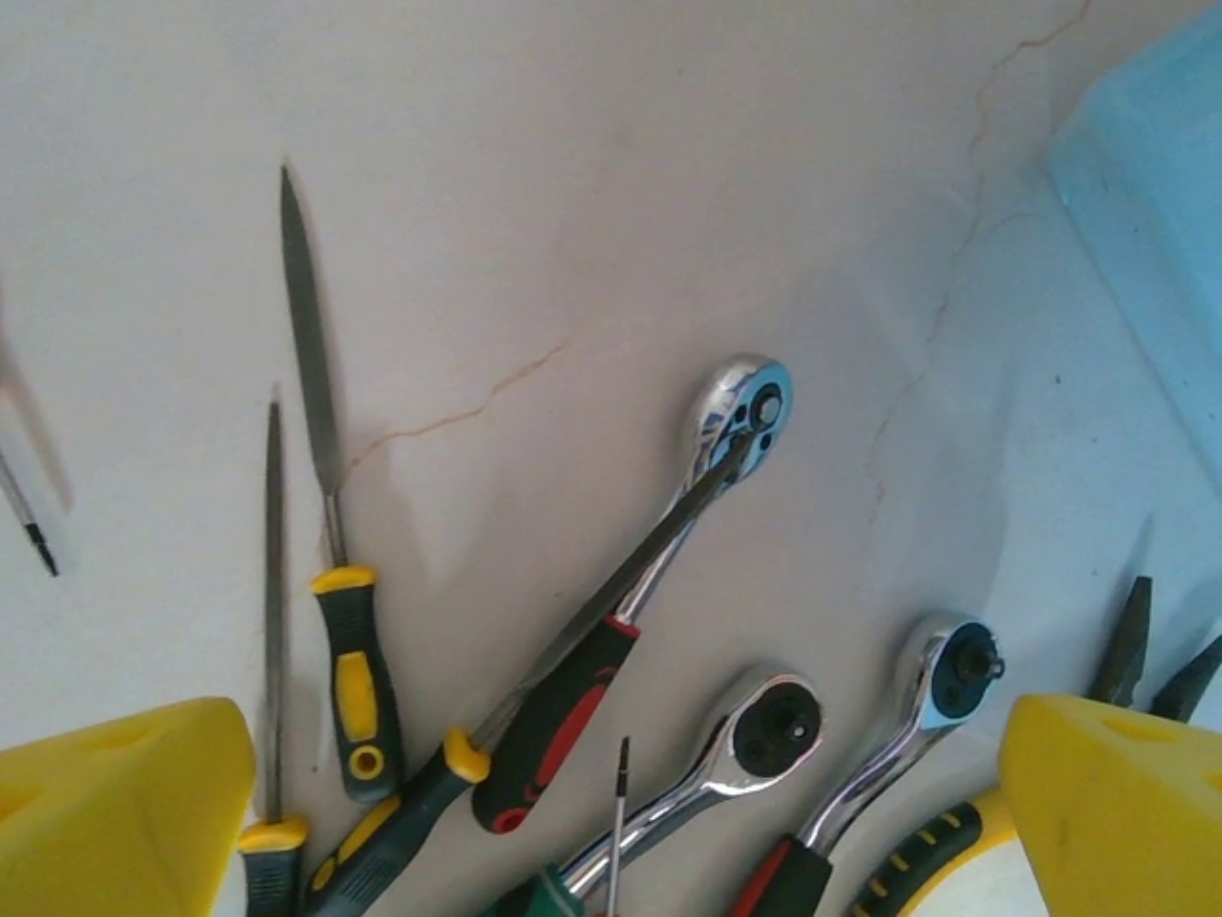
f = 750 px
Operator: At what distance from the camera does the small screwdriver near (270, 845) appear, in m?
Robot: 0.192 m
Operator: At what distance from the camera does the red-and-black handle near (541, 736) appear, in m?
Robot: 0.198 m
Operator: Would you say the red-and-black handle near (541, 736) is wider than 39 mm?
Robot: no
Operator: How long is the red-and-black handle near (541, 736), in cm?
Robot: 6.5 cm
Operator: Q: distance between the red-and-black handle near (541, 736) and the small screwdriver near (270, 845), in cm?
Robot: 7.5 cm
